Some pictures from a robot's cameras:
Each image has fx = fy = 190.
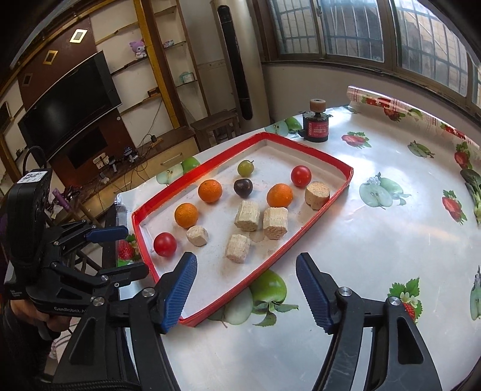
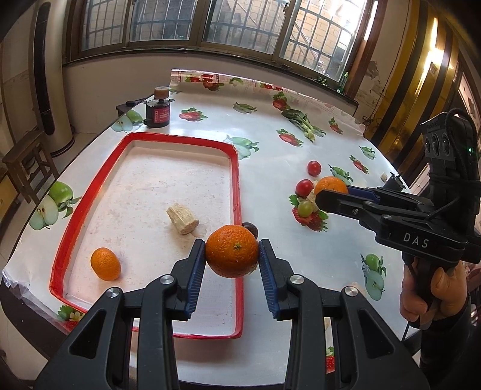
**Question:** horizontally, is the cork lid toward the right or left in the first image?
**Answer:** right

